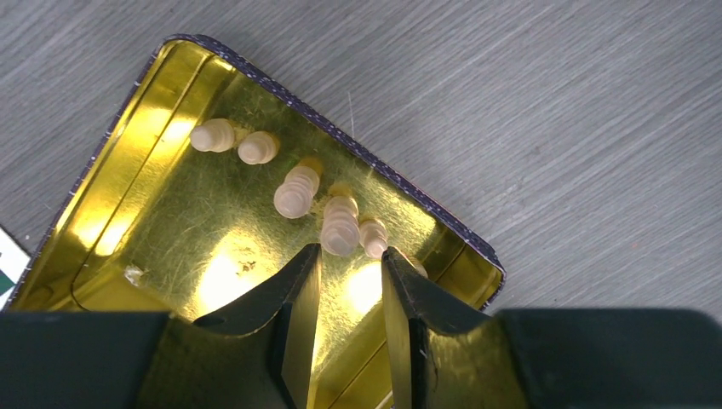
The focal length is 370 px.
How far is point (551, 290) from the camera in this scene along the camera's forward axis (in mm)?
225

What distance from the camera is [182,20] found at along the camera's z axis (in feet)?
0.587

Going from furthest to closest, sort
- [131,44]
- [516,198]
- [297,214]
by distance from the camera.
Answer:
[516,198] > [131,44] > [297,214]

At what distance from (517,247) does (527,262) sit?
0.012 metres

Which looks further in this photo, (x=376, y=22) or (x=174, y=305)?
(x=174, y=305)

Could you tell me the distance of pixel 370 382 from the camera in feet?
0.697

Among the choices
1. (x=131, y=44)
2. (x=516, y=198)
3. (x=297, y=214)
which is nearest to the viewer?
(x=297, y=214)

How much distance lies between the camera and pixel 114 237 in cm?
20.2

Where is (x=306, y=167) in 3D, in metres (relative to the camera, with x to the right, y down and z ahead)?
(-0.027, -0.022, 0.194)

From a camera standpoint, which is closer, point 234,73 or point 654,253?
point 234,73

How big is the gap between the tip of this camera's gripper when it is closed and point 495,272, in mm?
70

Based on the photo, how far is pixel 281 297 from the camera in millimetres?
89

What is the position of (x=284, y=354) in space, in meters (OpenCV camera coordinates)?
(-0.014, 0.029, 0.073)

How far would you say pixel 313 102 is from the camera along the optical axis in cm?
19.2

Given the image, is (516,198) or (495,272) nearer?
(495,272)

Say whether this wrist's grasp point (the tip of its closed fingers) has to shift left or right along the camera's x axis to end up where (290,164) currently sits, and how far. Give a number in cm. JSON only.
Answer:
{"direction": "left", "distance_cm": 3.2}

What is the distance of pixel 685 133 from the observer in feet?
0.668

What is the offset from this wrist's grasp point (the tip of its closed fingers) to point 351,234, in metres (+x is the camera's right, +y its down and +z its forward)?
(0.001, -0.007, 0.008)

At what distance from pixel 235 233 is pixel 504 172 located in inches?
6.06

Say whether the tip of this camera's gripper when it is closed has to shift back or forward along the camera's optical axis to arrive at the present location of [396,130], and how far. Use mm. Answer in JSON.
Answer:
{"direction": "forward", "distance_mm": 48}

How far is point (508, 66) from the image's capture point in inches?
7.51

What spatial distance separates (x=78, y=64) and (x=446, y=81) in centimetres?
18.6

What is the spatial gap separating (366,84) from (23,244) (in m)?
0.210

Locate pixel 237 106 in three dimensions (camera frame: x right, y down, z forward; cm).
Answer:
(-6.1, -5.2, 18.8)

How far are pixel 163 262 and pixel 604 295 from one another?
266mm

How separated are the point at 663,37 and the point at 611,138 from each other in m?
0.055

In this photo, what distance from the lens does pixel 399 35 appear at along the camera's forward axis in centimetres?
18.5
